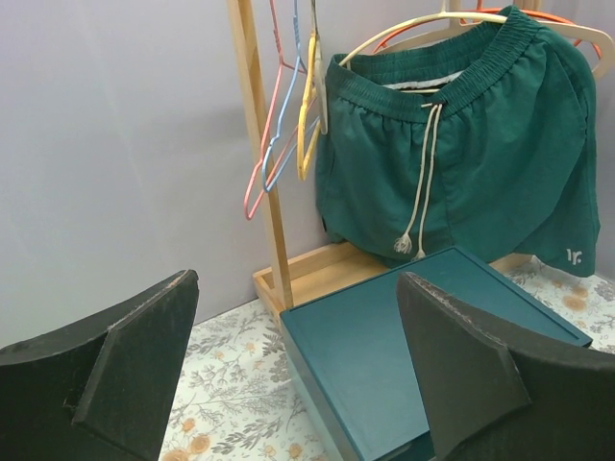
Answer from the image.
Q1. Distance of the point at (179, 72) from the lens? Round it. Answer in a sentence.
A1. Seen from the camera, the point at (179, 72) lies at a depth of 22 in.

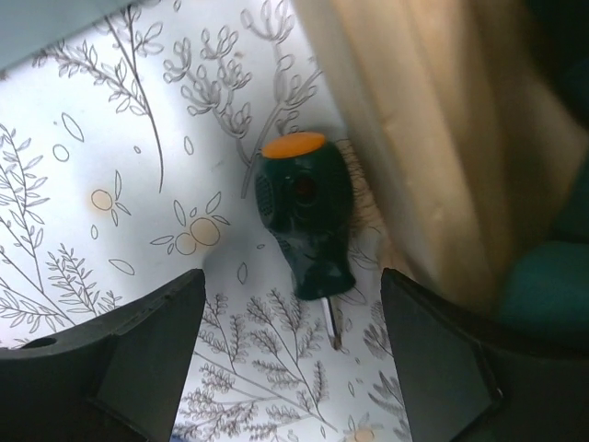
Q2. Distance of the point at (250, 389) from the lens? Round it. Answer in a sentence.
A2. Seen from the camera, the point at (250, 389) lies at a depth of 7 in.

